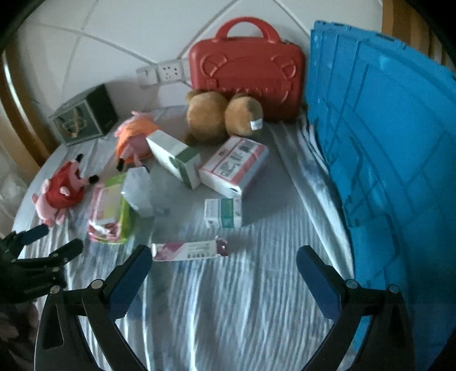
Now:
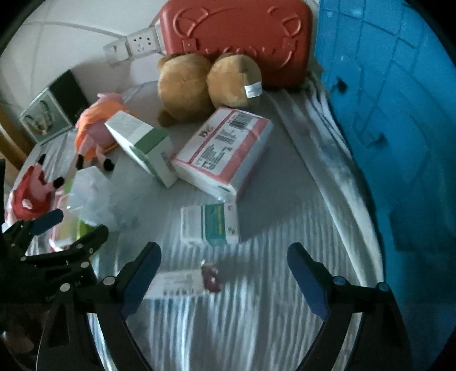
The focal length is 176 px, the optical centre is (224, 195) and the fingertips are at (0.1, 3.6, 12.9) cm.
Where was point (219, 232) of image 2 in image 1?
[229, 215]
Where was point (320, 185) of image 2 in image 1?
[300, 192]
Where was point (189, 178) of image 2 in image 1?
[209, 183]
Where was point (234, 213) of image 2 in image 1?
[240, 204]
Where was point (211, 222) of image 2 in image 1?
[225, 209]
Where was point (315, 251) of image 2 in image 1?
[295, 237]
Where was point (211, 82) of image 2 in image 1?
[227, 116]
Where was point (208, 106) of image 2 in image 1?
[223, 133]
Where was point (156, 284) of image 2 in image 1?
[182, 250]
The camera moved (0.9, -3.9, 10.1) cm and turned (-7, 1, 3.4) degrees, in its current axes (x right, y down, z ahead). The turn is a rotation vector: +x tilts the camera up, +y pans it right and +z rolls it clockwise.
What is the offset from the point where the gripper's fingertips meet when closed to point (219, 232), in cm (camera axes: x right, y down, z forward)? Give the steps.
In image 1: (229, 215)
Lens distortion: small
Corrected for the turn = (229, 215) rotated by (7, -1, -3.4) degrees = (226, 193)
Disparity in y = 193 - 232 = -39 px
Pixels from centre = 193 - 195 = -2 px
Depth = (focal length * move down - pixels from centre * move ahead) / disparity = (176 * (-3.9) - (-2) * 10.1) / (-39) = (-686.4 - (-20.2)) / (-39) = -666.2 / (-39) = 17.1 cm
Right of the camera = (x - centre x) * depth / focal length = (219 - 224) * 17.1 / 176 = -0.5 cm
Down from the camera = (y - centre y) * depth / focal length = (232 - 195) * 17.1 / 176 = 3.6 cm
From the fingertips = (right, down, depth) - fingertips = (-0.5, 3.6, 17.1) - (0.1, 3.6, 12.9) = (-0.6, 0.0, 4.2) cm
Would the fingertips close on that exact spot? no
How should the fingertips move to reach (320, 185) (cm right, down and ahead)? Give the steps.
In image 1: (300, 192)
Lens distortion: too large to triangulate
Estimated depth ≈ 20.8 cm
Right of the camera ≈ 12.6 cm
Down from the camera ≈ -1.3 cm
From the fingertips = (right, down, depth) - fingertips = (12.6, -1.3, 20.8) - (0.1, 3.6, 12.9) = (12.5, -4.9, 7.9) cm
Would the fingertips close on that exact spot? no
